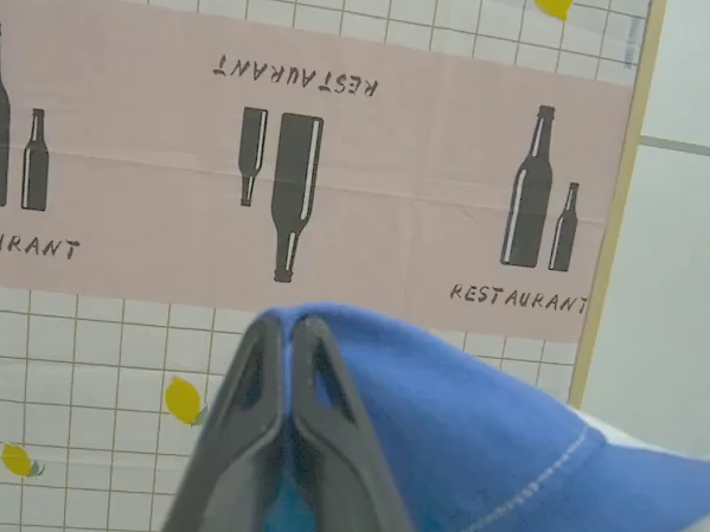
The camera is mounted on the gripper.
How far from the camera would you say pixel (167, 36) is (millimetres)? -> The camera is 576 millimetres from pixel (167, 36).
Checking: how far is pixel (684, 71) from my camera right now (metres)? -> About 0.913 metres from the camera.
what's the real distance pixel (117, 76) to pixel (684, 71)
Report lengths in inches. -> It's about 31.2 inches.
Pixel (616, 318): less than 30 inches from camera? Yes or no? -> No.
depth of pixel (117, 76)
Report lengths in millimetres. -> It's 568 millimetres away.
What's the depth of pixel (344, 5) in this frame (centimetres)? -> Approximately 61.7 centimetres.
